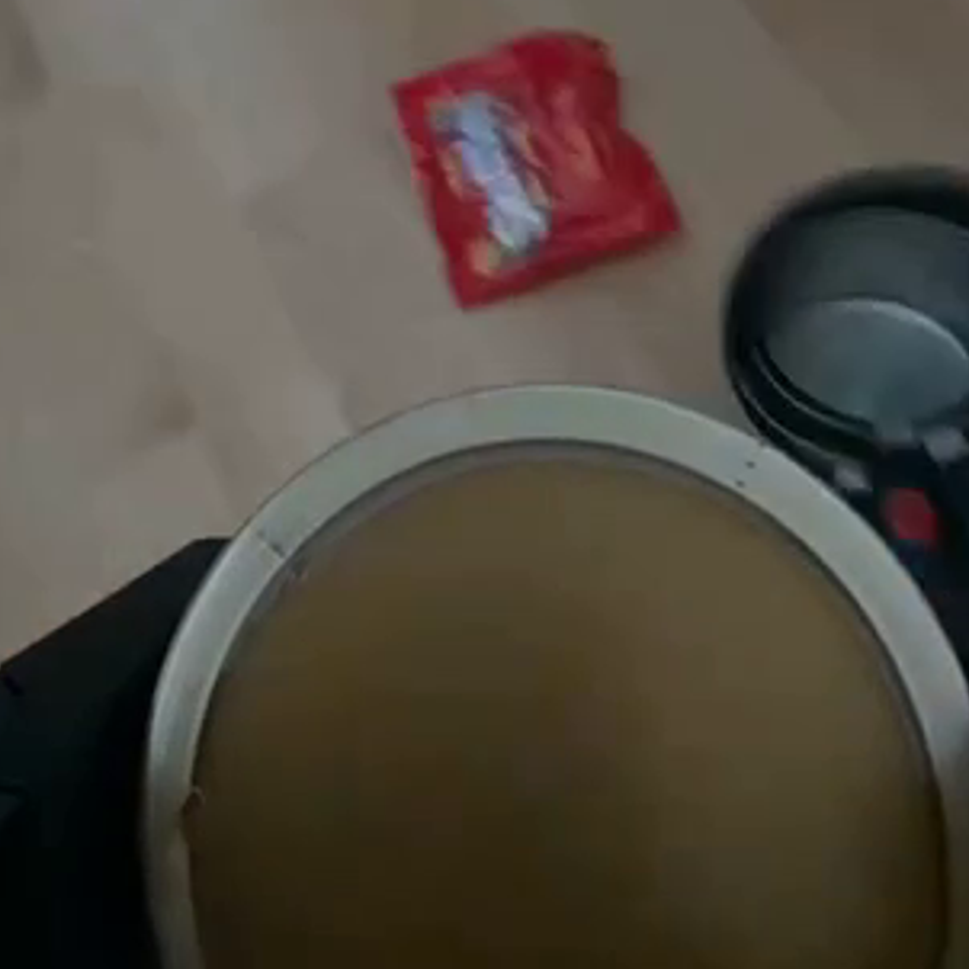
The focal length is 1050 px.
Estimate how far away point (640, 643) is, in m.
0.077
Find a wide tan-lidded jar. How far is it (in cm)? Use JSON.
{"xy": [563, 736], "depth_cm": 7.6}
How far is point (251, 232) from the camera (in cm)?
35.3
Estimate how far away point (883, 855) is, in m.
0.074
